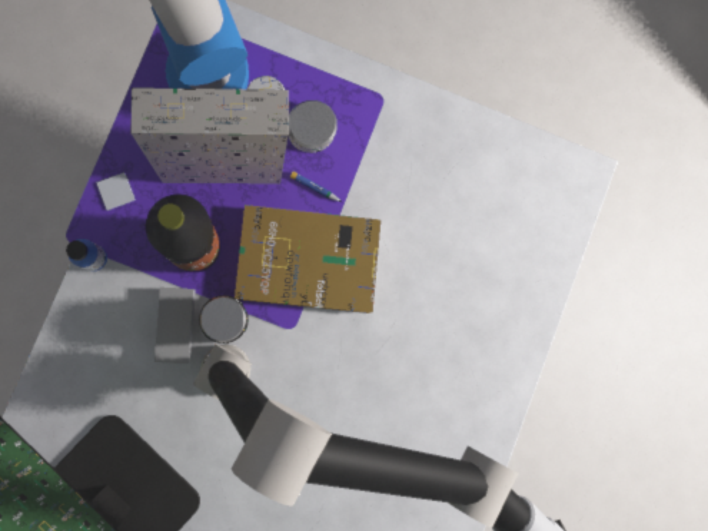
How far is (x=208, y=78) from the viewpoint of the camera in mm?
987

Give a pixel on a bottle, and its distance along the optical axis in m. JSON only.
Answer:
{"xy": [183, 232], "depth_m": 0.830}

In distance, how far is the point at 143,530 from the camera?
1037 mm

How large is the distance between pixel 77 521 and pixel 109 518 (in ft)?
0.393

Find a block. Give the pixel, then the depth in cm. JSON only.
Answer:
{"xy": [175, 325], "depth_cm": 105.7}

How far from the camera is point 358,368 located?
3.691 ft

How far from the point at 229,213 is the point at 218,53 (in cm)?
28.9

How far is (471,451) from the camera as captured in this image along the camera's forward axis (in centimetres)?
77.2

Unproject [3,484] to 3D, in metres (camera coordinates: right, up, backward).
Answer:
(-0.418, -0.262, -0.743)

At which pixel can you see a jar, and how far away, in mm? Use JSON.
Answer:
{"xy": [223, 319], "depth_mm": 979}

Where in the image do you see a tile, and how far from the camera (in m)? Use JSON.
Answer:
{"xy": [116, 191], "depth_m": 1.087}

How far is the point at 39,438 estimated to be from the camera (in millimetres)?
1035

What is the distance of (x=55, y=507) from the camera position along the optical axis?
31.56 inches

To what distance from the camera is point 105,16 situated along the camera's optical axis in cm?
185.8

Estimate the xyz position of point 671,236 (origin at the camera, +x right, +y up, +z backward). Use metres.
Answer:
(0.921, 0.083, -2.041)

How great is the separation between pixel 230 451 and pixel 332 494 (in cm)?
18.4

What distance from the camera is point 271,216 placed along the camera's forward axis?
1.095m
